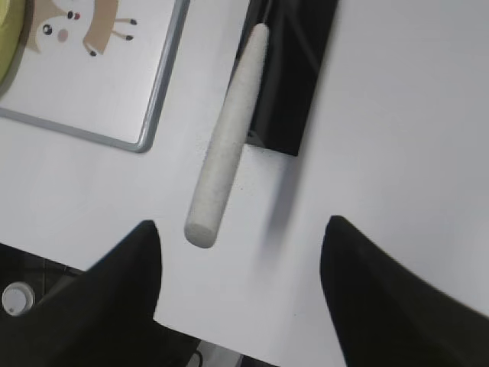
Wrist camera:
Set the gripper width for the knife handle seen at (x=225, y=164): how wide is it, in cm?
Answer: 1.8 centimetres
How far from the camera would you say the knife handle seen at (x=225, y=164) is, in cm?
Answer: 20.0 centimetres
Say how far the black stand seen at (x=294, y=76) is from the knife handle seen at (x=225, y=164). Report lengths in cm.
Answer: 17.0 centimetres
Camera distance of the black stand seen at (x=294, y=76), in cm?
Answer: 33.9 centimetres
